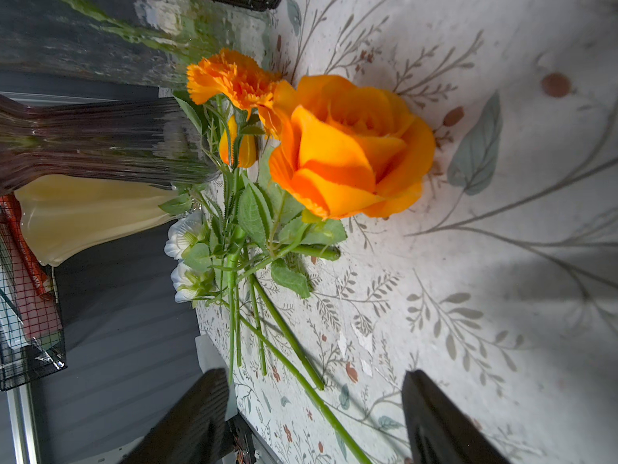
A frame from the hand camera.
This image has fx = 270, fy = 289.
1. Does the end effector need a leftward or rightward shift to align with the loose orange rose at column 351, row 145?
right
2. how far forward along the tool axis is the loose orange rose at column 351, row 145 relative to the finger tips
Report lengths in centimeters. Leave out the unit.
3.4
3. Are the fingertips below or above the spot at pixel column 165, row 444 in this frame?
above
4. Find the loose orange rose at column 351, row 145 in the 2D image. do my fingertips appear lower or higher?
lower
